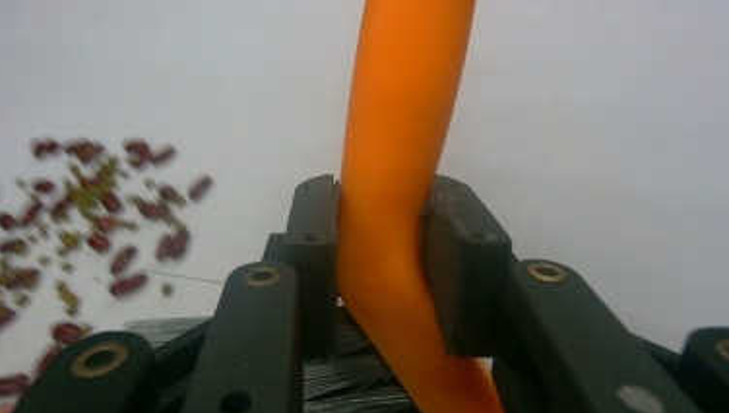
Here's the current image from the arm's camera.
Tell me: point 49,78 or the brush handle at 404,107, which is nearer the camera?
The brush handle at 404,107.
Of point 348,278 and point 547,313, is the latter farther from the camera?
No
Point 171,381 and point 130,117: which one is nearer to the camera?
Point 171,381 is nearer the lens.
how far apart point 171,381 and the brush handle at 404,107
The distance is about 0.065 m.
Please tell me whether point 621,84 or point 204,313 is farther from the camera.
That would be point 621,84.
If you stretched a string from point 204,313 straight to point 130,117, how long would it be?
Roughly 0.167 m in a straight line.
